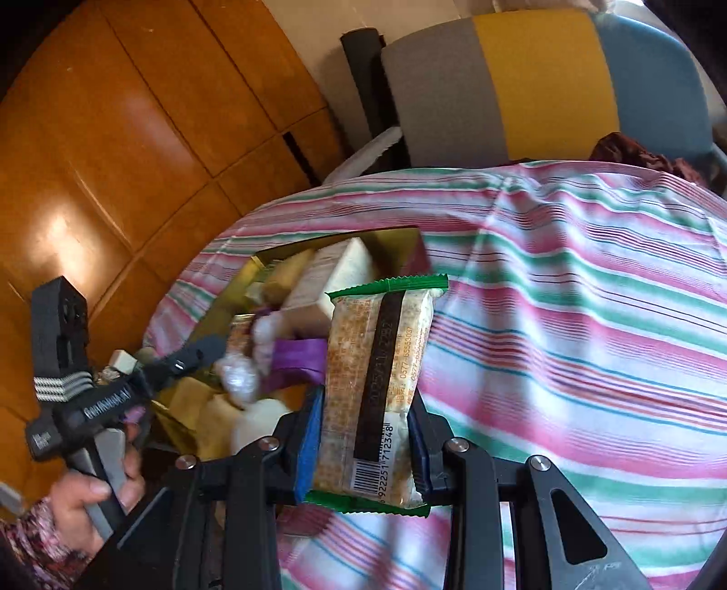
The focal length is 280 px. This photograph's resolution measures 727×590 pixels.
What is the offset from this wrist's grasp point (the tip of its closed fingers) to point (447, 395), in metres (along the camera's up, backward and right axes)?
(-0.020, -0.060, 0.061)

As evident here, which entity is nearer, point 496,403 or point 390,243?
point 496,403

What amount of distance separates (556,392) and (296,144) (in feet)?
4.287

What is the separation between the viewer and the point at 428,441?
0.260ft

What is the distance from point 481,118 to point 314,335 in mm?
849

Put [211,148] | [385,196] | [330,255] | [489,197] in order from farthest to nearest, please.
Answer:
1. [211,148]
2. [385,196]
3. [489,197]
4. [330,255]

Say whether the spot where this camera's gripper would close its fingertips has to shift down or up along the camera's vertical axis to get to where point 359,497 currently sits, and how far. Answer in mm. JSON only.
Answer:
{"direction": "down", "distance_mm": 30}

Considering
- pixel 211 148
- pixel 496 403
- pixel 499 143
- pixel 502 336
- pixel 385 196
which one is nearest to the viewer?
pixel 496 403

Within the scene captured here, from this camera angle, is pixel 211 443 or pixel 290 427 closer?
pixel 290 427

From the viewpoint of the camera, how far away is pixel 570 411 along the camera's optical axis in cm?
13.7

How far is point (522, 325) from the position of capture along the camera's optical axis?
0.617 feet

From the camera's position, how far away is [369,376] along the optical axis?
10.5cm

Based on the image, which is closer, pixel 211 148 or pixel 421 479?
pixel 421 479

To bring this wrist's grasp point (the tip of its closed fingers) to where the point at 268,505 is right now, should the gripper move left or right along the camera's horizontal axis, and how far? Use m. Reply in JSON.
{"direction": "left", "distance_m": 0.025}

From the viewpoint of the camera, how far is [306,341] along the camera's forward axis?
0.759ft

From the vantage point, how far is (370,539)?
0.140 meters

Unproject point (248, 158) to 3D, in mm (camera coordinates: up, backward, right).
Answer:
(635, -923, -452)

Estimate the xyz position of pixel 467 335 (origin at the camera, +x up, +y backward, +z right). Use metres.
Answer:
(-0.015, -0.212, 0.085)

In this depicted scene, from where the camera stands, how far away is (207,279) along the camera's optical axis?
578 millimetres

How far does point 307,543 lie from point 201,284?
0.596m

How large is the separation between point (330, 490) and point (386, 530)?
91mm

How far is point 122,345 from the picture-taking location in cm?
67.3

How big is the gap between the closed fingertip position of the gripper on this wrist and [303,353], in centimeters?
10.6

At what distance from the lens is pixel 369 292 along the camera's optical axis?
0.443 ft

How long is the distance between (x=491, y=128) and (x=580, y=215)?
2.142 feet

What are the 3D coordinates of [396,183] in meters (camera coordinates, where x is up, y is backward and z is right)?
(0.232, -0.443, 0.061)

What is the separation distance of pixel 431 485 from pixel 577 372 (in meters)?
0.155
